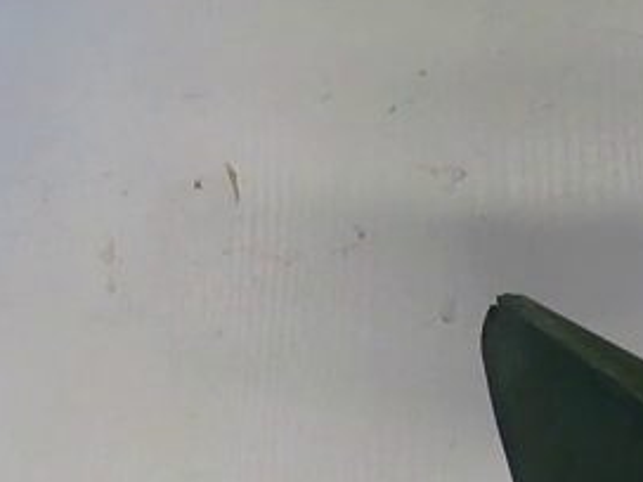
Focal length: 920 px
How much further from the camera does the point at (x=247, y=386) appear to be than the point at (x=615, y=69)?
0.055 m
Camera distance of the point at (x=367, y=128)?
0.343 m
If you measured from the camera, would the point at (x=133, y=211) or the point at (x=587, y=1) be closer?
The point at (x=587, y=1)
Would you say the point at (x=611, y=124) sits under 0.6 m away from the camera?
Yes
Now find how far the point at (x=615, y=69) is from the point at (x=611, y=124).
0.018 m
